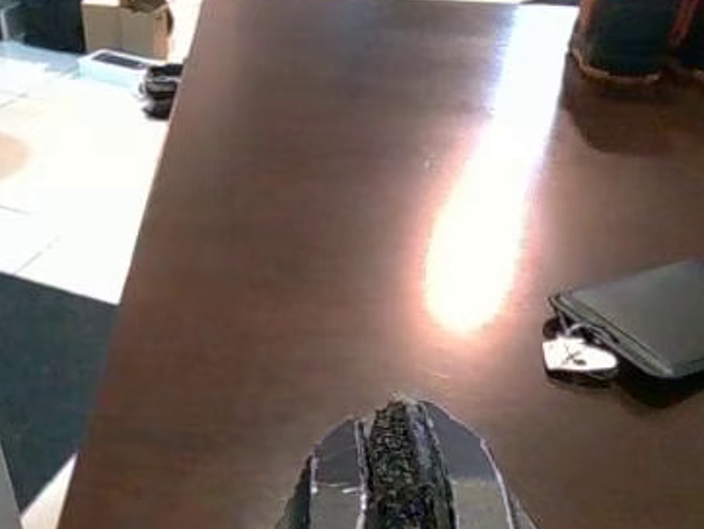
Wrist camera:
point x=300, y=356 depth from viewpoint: 12.4 inches.
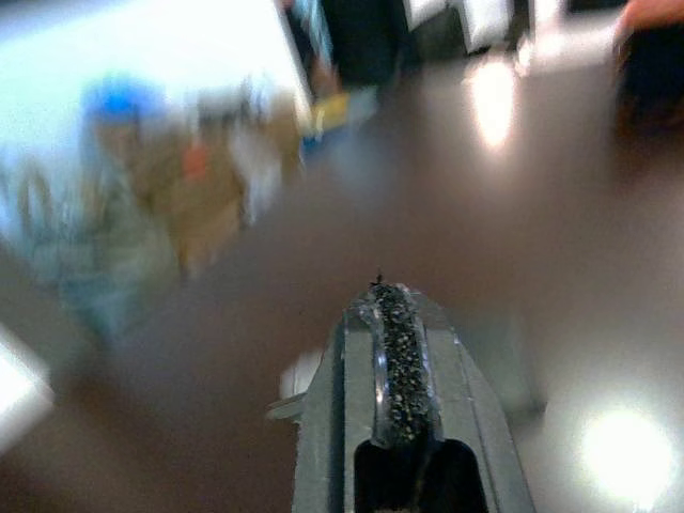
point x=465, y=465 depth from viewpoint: 2.6 inches.
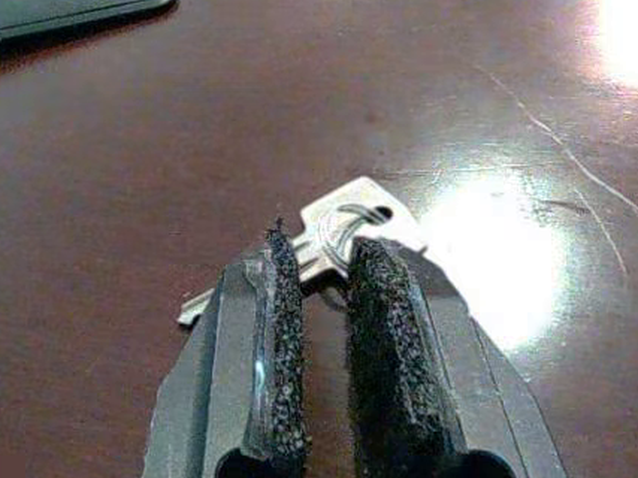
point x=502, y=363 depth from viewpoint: 3.1 inches.
